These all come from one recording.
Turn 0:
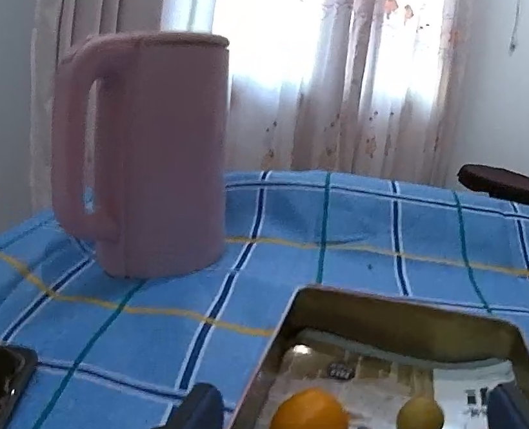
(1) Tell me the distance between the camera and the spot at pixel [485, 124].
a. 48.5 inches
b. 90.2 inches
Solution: b. 90.2 inches
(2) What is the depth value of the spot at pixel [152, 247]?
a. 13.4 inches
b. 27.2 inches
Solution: a. 13.4 inches
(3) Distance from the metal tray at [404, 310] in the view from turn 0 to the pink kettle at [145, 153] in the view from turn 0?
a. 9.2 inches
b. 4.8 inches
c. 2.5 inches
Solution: a. 9.2 inches
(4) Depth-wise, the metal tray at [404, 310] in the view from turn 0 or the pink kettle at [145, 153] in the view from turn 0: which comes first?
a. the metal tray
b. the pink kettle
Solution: a. the metal tray
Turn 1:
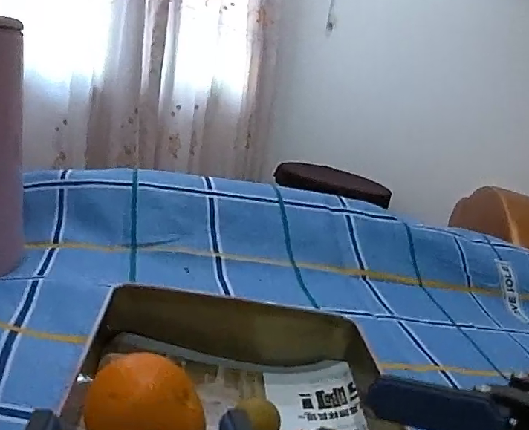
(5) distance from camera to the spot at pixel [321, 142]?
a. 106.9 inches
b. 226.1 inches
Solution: a. 106.9 inches
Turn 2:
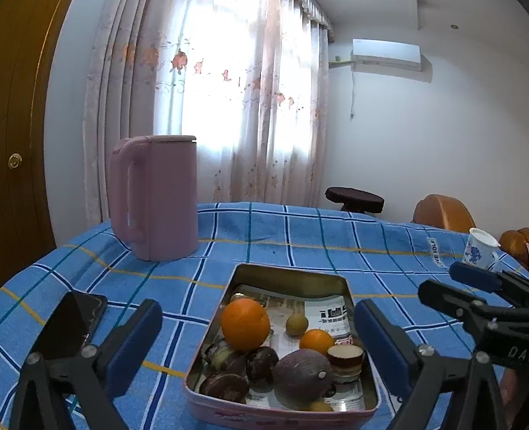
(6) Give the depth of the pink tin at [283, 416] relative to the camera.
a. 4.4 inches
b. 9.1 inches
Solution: a. 4.4 inches
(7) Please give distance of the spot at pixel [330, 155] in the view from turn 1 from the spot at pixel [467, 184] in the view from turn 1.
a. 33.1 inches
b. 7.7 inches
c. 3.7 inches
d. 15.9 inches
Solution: a. 33.1 inches
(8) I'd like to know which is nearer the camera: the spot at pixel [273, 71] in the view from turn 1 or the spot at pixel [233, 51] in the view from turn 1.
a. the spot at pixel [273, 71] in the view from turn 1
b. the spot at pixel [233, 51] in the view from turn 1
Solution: b. the spot at pixel [233, 51] in the view from turn 1
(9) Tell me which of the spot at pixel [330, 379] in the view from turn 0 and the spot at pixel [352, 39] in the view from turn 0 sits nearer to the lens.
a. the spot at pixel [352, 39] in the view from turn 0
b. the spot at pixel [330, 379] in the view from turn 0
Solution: b. the spot at pixel [330, 379] in the view from turn 0
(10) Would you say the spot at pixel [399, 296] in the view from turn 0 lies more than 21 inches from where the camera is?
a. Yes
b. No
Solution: b. No
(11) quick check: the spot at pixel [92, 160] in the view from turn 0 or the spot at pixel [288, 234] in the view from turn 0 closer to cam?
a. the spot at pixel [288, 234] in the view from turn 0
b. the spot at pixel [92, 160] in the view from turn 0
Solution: b. the spot at pixel [92, 160] in the view from turn 0
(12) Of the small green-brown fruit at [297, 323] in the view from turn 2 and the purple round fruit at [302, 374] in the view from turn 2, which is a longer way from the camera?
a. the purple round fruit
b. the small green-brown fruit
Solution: b. the small green-brown fruit
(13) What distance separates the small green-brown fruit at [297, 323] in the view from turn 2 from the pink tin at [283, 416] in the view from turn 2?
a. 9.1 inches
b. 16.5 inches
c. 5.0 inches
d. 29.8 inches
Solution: c. 5.0 inches
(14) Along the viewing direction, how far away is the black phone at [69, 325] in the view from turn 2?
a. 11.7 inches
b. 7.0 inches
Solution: b. 7.0 inches
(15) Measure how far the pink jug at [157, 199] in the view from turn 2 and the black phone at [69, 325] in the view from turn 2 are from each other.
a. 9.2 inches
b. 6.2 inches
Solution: a. 9.2 inches
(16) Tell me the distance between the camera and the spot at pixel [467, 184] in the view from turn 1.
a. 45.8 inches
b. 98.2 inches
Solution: b. 98.2 inches
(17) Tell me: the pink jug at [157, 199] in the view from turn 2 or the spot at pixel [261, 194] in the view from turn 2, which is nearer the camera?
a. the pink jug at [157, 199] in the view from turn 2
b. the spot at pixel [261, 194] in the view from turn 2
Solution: a. the pink jug at [157, 199] in the view from turn 2
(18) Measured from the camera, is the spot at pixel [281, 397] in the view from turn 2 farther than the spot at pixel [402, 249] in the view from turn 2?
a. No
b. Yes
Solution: a. No
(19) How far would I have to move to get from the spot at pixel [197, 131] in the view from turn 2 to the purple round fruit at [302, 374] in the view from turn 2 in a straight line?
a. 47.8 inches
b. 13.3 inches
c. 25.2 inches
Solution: a. 47.8 inches
